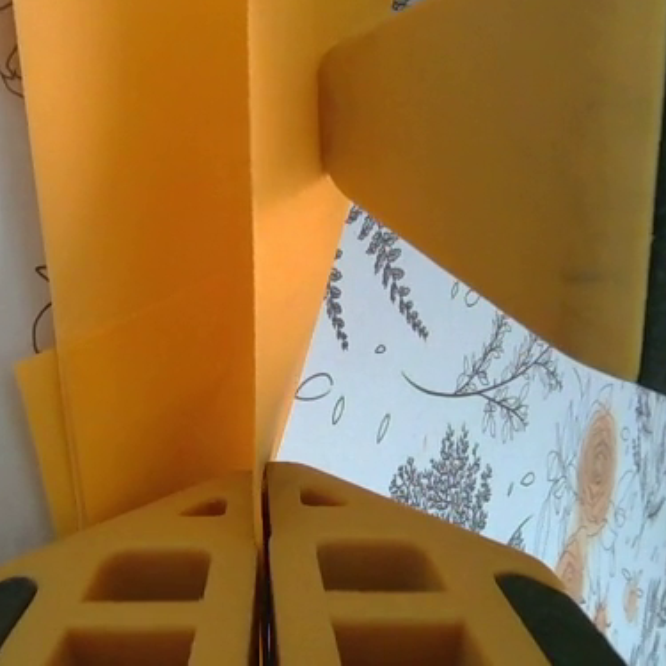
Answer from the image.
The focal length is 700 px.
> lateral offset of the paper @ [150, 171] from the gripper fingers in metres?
Left by 0.014 metres.
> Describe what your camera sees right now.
Two orange-yellow gripper fingers with cut-out openings reach in from the bottom and meet around the edge of a thin, folded orange-yellow sheet. Another smooth orange-yellow piece is at the upper right. Behind them is a white surface printed with dark plant drawings and some pale orange flowers, with a dark area at the right edge.
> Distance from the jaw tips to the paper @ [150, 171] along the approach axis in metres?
0.010 metres.
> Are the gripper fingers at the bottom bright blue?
No, they're orange-yellow.
